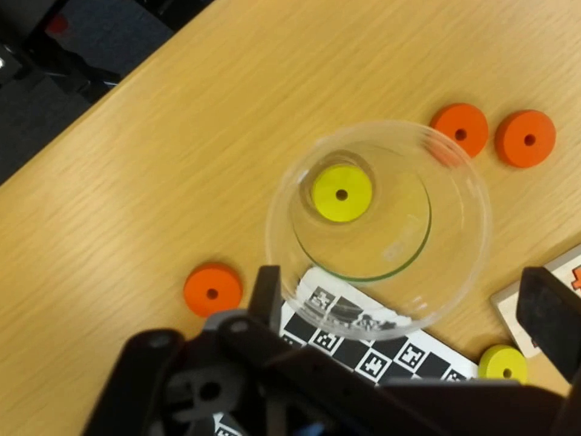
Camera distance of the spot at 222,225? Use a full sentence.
In this image, the depth of the spot at 222,225 is roughly 29.0 centimeters.
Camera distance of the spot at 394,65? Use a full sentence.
In this image, the depth of the spot at 394,65 is roughly 26.9 centimeters.
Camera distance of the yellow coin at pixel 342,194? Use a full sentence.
In this image, the depth of the yellow coin at pixel 342,194 is roughly 27.8 centimeters.
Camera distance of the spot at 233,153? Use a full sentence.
In this image, the depth of the spot at 233,153 is roughly 27.9 centimeters.
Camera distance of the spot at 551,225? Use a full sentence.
In this image, the depth of the spot at 551,225 is roughly 29.9 centimeters.
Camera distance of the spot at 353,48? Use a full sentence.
In this image, the depth of the spot at 353,48 is roughly 26.6 centimeters.
